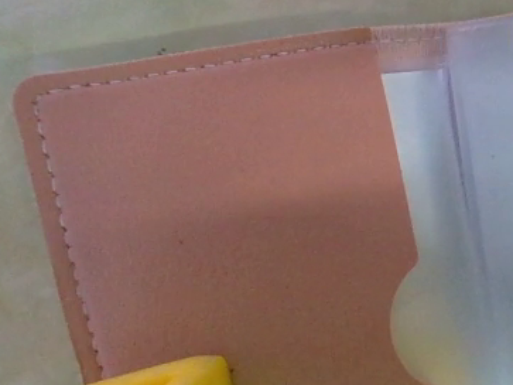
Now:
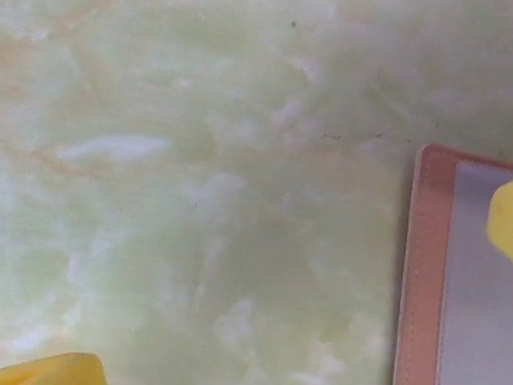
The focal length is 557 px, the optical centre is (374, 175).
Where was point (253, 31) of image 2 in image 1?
out of view
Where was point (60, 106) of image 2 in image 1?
out of view
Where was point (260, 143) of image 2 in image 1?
out of view
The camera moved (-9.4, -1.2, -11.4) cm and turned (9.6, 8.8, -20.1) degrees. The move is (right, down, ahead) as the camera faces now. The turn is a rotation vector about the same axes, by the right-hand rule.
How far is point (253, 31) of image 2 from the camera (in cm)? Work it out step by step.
Same point in image 1: out of view, so can't triangulate
Estimated depth: about 18.3 cm
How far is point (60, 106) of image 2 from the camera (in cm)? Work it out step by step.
Same point in image 1: out of view, so can't triangulate
Estimated depth: about 15.8 cm
